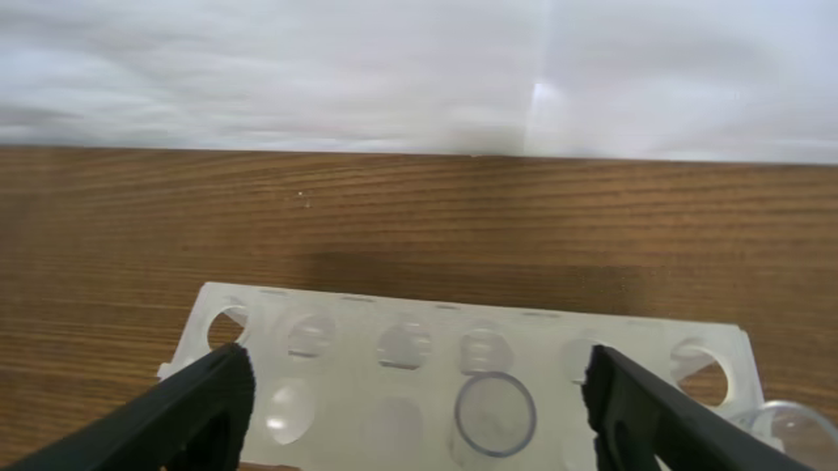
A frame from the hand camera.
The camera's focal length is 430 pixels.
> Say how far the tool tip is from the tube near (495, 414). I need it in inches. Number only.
1.7
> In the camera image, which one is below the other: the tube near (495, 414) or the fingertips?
the tube near (495, 414)
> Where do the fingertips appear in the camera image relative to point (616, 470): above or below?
above
